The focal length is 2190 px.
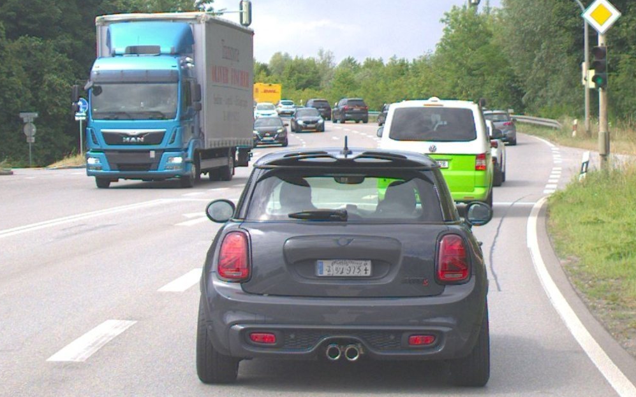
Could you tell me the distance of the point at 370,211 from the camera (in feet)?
47.0

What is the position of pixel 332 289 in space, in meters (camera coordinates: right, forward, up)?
(0.08, 12.15, -0.50)

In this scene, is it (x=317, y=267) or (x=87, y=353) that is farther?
(x=87, y=353)

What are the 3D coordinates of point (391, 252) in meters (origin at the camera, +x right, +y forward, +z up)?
(0.41, 12.17, -0.30)

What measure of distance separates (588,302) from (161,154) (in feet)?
101

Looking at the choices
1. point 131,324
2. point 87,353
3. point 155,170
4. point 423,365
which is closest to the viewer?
point 423,365

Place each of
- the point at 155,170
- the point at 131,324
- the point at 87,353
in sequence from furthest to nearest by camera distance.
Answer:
the point at 155,170 > the point at 131,324 > the point at 87,353

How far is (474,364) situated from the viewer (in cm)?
1224

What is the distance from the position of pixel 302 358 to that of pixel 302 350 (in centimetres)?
5

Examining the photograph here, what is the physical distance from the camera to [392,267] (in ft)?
40.1

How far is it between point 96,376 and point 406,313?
236 centimetres

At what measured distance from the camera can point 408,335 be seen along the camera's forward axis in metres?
12.2

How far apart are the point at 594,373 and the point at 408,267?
2.44 metres

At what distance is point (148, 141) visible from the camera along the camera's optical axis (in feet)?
163

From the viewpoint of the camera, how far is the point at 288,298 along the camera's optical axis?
12202 millimetres

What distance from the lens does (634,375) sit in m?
13.8

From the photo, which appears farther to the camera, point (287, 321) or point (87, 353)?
point (87, 353)

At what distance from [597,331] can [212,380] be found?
5.25 metres

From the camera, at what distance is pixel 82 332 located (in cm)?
1627

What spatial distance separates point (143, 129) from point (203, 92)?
1596 millimetres

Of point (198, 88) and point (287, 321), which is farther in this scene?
point (198, 88)

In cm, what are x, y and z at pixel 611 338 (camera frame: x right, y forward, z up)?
(219, 1630, -103)

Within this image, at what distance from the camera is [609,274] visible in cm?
2296
